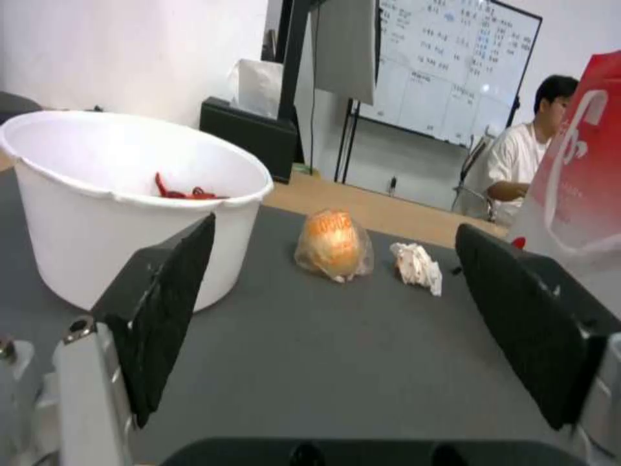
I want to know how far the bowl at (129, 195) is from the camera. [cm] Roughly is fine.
Roughly 21 centimeters.
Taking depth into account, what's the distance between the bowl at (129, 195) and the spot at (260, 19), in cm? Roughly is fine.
Roughly 62 centimeters.
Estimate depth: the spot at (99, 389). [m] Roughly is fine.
Roughly 0.06 meters.
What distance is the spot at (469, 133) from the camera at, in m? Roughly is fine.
Roughly 3.12 meters.
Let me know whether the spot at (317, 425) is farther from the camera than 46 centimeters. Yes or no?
No.
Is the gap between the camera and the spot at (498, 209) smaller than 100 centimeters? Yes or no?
No.
